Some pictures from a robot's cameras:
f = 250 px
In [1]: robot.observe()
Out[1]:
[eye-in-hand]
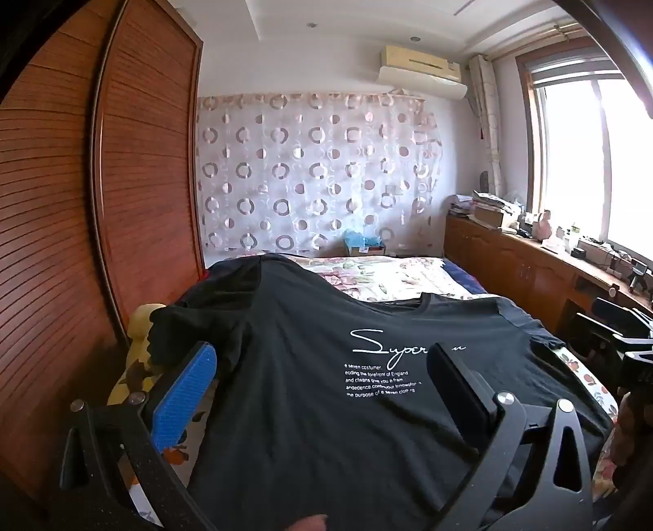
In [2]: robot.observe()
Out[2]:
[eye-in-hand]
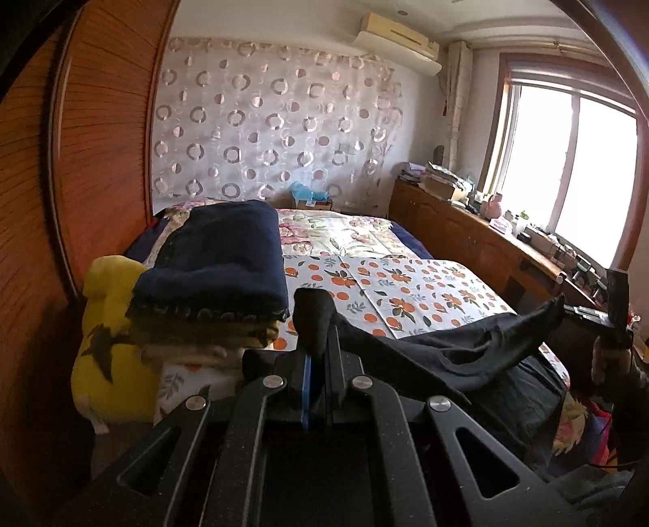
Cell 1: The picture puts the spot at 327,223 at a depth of 2.10 m.
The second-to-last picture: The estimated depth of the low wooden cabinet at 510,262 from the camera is 1.36 m.
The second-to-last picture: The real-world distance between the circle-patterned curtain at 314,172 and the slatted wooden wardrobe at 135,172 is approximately 1.51 m.
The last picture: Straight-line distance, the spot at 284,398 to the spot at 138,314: 0.22 m.
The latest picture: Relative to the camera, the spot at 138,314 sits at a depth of 0.21 m.
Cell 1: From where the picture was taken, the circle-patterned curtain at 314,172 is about 1.94 m away.
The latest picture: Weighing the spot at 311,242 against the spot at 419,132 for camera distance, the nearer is the spot at 311,242.
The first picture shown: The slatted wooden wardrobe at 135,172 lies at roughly 0.64 m from the camera.
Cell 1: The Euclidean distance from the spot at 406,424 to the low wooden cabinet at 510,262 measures 1.68 m.
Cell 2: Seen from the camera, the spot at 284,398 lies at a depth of 0.07 m.
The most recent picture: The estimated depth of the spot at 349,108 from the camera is 1.76 m.
